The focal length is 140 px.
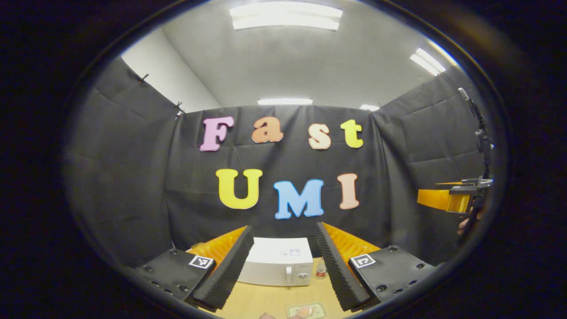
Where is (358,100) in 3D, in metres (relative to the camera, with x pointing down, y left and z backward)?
(-1.726, -1.888, -2.880)

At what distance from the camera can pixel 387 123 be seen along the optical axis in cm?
100.2

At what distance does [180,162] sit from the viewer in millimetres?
970

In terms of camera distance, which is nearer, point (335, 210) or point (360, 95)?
point (335, 210)

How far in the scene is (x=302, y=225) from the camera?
0.93 metres

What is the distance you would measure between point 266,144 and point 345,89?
8.900 feet

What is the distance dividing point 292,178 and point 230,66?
272.2 cm

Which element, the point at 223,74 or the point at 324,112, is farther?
the point at 223,74

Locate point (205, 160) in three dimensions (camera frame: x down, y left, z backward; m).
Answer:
(-0.008, 0.630, -1.021)

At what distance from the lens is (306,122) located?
3.863 ft

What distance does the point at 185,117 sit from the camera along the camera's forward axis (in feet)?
3.73

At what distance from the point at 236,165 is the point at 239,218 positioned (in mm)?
459

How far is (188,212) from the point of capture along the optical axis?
867 mm

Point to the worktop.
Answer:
(270,301)

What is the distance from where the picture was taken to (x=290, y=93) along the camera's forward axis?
300.9cm

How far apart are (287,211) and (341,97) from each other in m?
3.23

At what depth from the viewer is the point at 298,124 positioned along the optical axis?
1167 mm

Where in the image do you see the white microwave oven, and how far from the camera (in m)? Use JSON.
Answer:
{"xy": [279, 267], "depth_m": 0.439}
